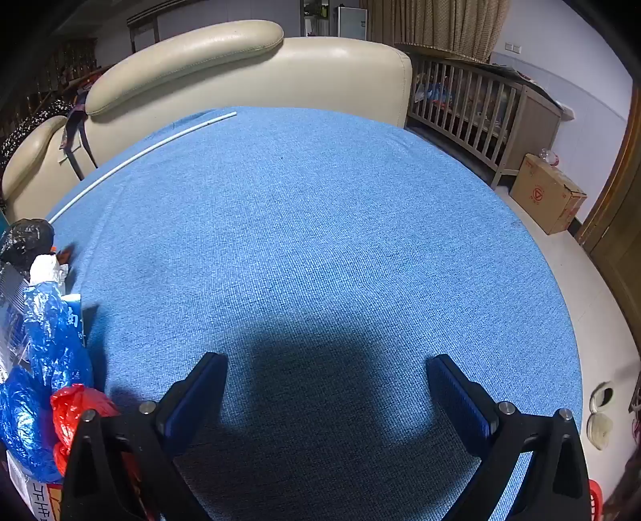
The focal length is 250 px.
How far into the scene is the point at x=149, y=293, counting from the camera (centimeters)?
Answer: Along the camera's viewing axis, the point at x=149, y=293 is 14.1 cm out.
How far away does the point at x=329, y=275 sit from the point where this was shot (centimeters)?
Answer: The distance from the camera to the point at x=329, y=275 is 14.9 cm.
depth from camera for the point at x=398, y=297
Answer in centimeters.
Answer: The point at x=398, y=297 appears at a camera distance of 13.9 cm.
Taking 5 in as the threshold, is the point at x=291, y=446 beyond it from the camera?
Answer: No
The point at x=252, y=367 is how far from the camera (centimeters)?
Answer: The range from the camera to the point at x=252, y=367 is 11.5 cm.
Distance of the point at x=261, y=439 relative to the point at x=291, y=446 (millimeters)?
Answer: The actual distance between the point at x=291, y=446 and the point at x=261, y=439 is close to 14 mm.
